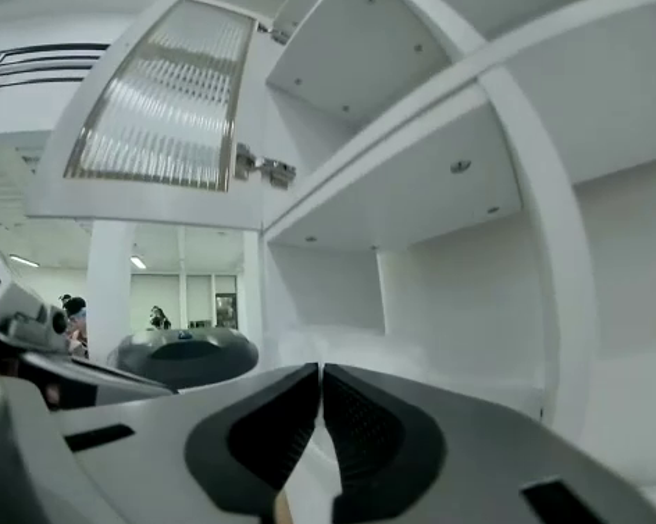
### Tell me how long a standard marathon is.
A standard marathon is 42.195 kilometers long, or about 26.2 miles.

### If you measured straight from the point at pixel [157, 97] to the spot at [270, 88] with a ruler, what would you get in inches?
Somewhere around 8.4 inches.

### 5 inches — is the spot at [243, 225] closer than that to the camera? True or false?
False

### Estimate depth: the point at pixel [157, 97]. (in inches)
Close to 8.3 inches.

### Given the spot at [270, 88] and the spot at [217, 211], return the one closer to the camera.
It looks like the spot at [217, 211] is nearer.

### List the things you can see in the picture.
Gripper jaws, white cabinet, glass-paneled door, hinges, ceiling lights, grey rounded device

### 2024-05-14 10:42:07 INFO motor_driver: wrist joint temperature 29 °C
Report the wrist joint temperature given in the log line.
The wrist joint temperature is 29 °C.

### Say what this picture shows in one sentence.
A robot gripper's view of an open, empty white cabinet with a ribbed glass door, in a brightly lit room.

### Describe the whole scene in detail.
A gripper with dark jaws points into an open white cabinet with empty compartments. A white-framed door with a ribbed glass panel hangs open on metal hinges at the upper left. Beyond it is a bright room with ceiling lights, white pillars and a grey rounded device.

